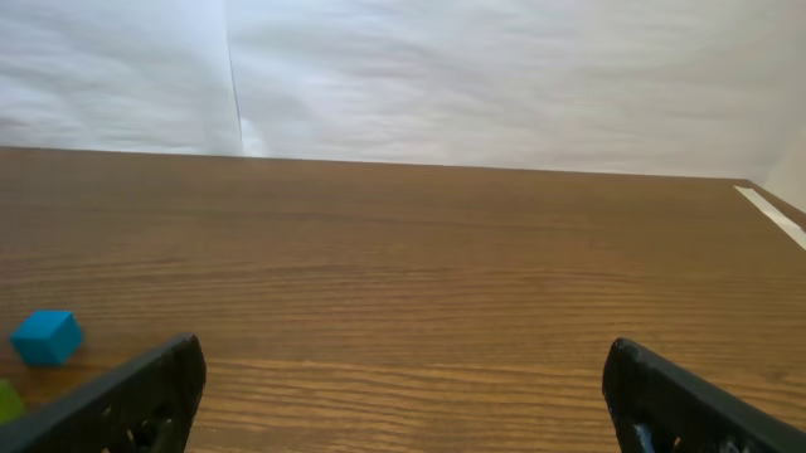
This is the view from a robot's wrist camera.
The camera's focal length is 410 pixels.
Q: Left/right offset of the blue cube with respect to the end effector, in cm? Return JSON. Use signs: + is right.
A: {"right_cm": -25.3}
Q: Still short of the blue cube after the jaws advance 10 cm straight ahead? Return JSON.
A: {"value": true}
